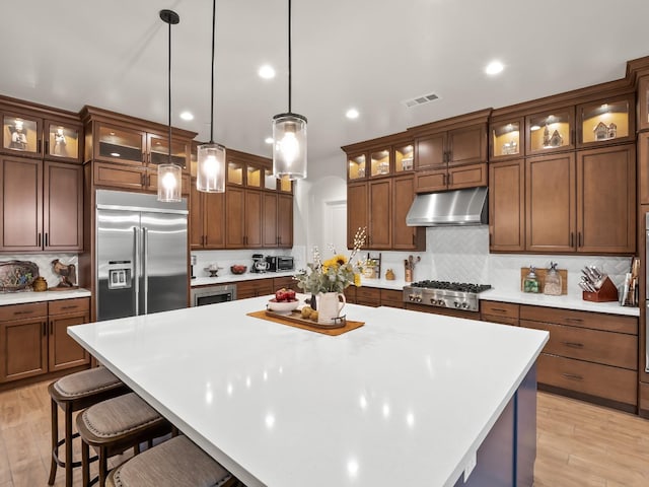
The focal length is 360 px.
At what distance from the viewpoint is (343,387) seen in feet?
3.95

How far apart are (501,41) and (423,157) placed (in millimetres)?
1890

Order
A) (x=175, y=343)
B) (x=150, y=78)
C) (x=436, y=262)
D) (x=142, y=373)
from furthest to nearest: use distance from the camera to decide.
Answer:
(x=436, y=262) > (x=150, y=78) > (x=175, y=343) > (x=142, y=373)

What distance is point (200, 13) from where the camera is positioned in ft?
6.97

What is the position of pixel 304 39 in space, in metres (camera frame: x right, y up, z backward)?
(-0.13, 1.34, -2.37)

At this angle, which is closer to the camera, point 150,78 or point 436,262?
point 150,78

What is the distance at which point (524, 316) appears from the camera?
3.33 m

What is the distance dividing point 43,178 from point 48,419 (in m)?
2.30

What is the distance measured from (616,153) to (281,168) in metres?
3.11

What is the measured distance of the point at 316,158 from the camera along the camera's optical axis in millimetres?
5832

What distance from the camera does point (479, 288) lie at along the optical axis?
3.83m

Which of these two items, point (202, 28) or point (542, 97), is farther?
point (542, 97)

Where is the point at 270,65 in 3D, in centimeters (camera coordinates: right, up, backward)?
(-41, 134, -272)

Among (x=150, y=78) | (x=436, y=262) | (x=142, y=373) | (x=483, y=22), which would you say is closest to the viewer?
(x=142, y=373)

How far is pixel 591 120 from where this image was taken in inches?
128

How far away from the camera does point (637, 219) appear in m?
2.96

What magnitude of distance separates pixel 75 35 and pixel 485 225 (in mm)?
4000

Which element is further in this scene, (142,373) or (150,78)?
(150,78)

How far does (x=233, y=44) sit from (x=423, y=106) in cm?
195

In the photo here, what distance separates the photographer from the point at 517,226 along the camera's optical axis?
3.65m

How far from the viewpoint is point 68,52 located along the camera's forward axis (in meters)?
2.56

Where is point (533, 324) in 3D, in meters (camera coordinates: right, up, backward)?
(1.91, -0.73, -3.28)

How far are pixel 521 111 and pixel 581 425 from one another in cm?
280
